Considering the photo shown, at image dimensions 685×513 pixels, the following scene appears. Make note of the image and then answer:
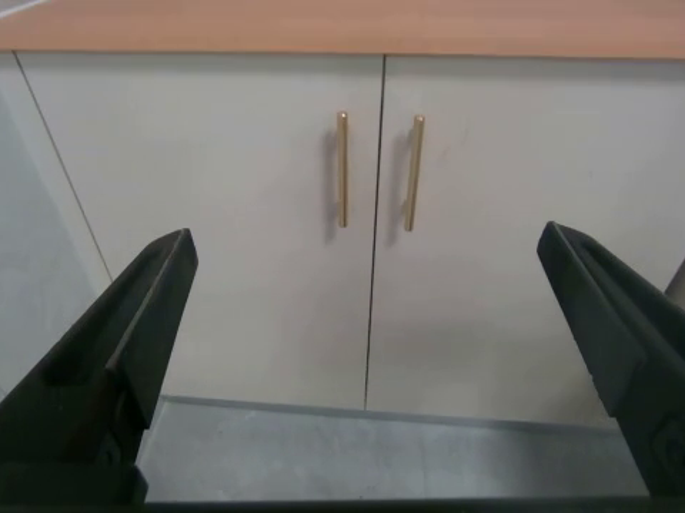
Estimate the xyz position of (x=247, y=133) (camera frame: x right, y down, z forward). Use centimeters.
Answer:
(-11.1, -14.2, 53.2)

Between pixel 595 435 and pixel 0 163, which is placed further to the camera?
pixel 595 435

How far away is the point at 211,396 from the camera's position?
0.872 metres

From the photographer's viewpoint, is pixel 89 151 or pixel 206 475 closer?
pixel 89 151

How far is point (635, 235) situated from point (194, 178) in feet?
1.862

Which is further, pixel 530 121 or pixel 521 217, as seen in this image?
pixel 521 217

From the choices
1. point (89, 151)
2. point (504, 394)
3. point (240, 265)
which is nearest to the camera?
point (89, 151)

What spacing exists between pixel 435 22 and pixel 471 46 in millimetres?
90

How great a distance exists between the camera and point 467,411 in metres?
0.855

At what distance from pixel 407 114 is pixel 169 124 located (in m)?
0.275

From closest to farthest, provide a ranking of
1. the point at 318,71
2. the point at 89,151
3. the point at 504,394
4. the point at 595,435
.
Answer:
the point at 318,71
the point at 89,151
the point at 504,394
the point at 595,435

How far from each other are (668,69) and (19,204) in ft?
2.460

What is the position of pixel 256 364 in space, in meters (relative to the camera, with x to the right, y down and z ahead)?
(-0.153, 0.191, 0.804)

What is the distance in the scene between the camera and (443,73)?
47.6 centimetres

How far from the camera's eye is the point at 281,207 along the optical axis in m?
0.593

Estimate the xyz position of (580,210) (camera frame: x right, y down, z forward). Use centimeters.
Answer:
(29.3, -5.7, 57.0)

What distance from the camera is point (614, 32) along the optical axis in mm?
467

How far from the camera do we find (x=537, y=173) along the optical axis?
54.1 centimetres

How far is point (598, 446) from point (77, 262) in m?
1.030

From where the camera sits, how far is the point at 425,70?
1.560ft

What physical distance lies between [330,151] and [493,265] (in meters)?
0.275

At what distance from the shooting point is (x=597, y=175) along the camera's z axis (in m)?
0.540

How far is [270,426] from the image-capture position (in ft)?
3.146
